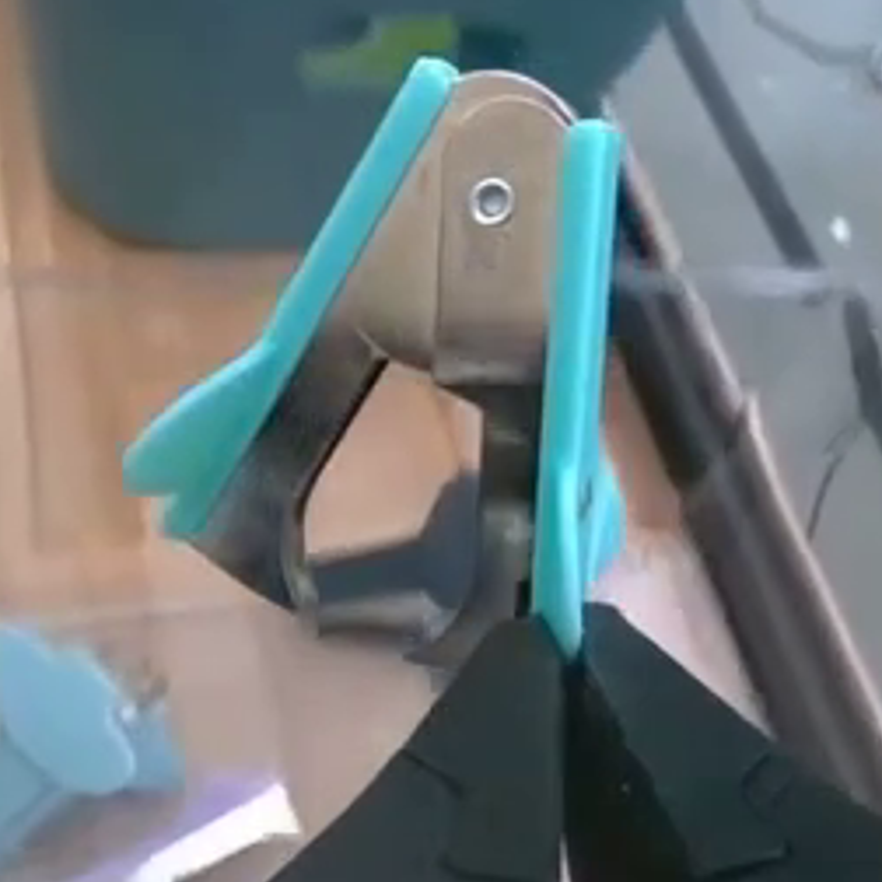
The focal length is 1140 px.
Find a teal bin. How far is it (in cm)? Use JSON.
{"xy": [229, 19], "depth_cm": 24.6}
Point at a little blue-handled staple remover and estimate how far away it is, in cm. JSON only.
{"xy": [453, 274], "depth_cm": 10.7}
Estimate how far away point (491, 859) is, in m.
0.06
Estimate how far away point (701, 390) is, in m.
0.34
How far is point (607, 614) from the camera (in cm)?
10.3
